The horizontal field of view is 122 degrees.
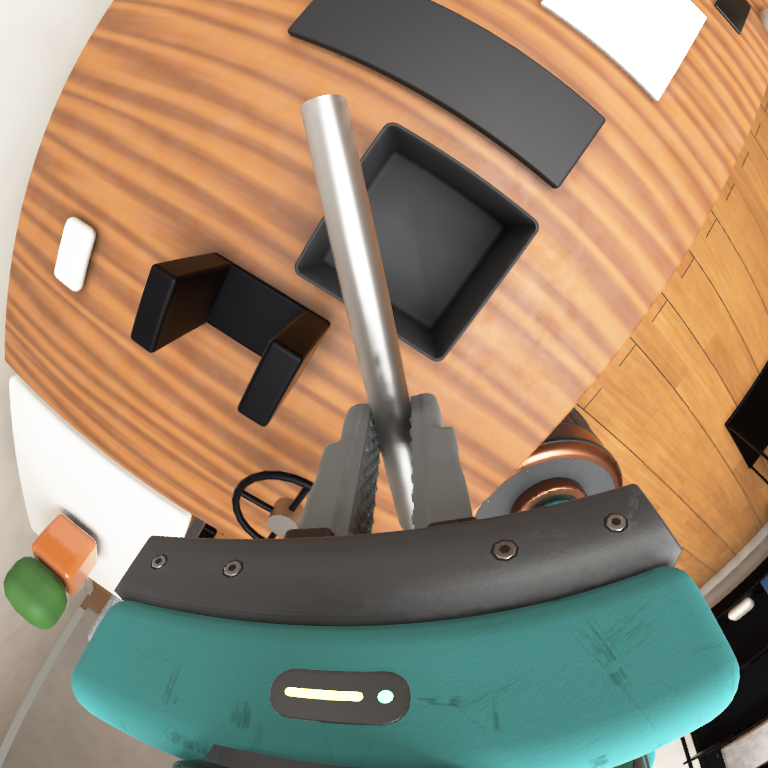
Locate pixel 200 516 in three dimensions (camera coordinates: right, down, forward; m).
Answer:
(-0.387, 0.280, 0.661)

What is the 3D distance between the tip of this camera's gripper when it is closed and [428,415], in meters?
0.027

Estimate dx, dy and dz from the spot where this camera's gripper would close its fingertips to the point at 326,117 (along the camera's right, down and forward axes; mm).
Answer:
(-23, -100, -59)

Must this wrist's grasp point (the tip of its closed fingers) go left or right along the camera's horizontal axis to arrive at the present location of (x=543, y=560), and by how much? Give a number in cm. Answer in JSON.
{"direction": "right", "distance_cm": 2.1}

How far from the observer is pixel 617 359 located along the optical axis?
1258mm

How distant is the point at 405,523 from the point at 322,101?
172 millimetres

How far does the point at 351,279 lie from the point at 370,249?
12mm

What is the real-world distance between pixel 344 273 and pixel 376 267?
11mm

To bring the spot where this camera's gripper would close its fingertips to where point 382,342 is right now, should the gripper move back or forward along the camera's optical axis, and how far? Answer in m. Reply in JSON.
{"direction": "back", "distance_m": 0.028}

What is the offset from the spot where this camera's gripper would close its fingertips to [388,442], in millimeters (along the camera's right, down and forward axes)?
(-3, 8, -12)

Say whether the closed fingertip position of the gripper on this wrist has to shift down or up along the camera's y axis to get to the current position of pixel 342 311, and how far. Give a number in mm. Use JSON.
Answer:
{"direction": "up", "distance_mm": 112}

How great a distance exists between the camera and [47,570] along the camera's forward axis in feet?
1.889

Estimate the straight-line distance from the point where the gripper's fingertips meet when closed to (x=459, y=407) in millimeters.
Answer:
388

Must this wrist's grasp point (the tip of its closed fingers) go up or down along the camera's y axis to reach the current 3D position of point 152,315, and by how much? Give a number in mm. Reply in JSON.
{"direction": "up", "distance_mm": 89}

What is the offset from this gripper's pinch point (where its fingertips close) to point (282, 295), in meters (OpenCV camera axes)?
(-0.140, -0.133, 0.308)

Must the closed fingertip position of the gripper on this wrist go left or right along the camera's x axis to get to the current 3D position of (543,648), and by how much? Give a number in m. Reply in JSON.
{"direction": "right", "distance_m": 0.016}

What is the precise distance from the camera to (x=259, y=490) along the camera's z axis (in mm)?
614

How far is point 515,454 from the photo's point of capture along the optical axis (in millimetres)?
553

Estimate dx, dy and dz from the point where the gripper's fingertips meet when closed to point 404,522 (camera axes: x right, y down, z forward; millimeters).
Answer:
(5, 49, 7)

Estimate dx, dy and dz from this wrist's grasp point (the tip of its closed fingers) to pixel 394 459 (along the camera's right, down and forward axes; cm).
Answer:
(-0.1, 1.5, -0.9)
